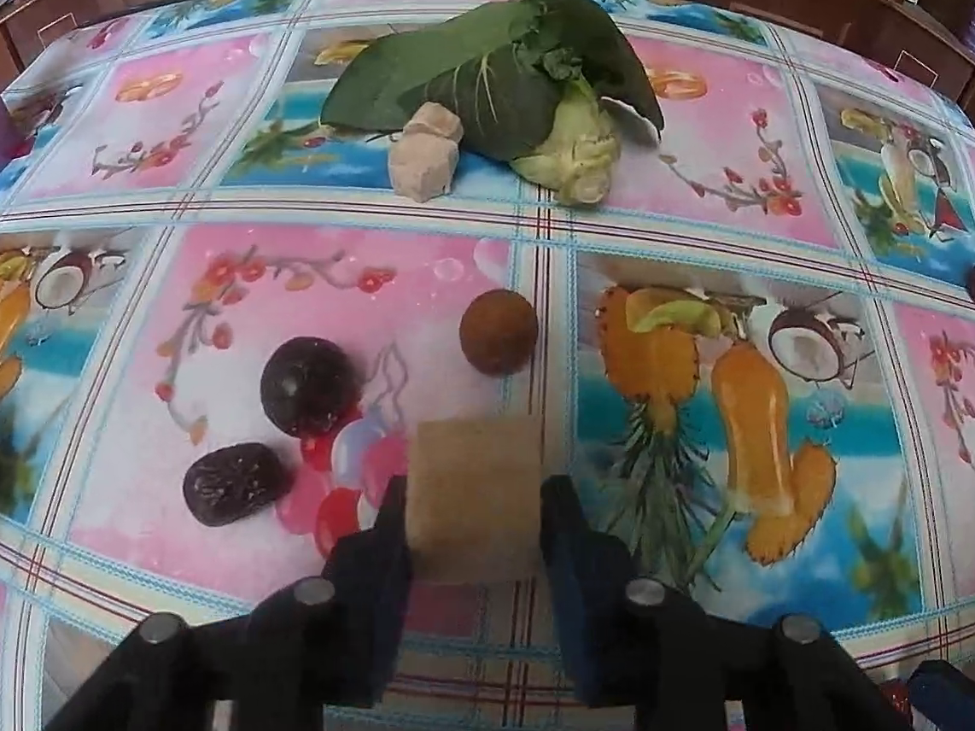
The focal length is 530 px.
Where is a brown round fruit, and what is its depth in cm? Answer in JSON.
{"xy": [499, 332], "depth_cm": 13.5}
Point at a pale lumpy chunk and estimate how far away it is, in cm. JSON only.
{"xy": [423, 157], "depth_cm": 17.5}
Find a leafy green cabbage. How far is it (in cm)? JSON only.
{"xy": [528, 102], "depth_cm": 15.9}
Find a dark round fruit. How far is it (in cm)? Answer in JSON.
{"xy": [308, 385], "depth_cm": 12.4}
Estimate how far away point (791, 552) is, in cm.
12.1
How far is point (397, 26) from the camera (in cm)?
24.0
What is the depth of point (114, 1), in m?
0.783
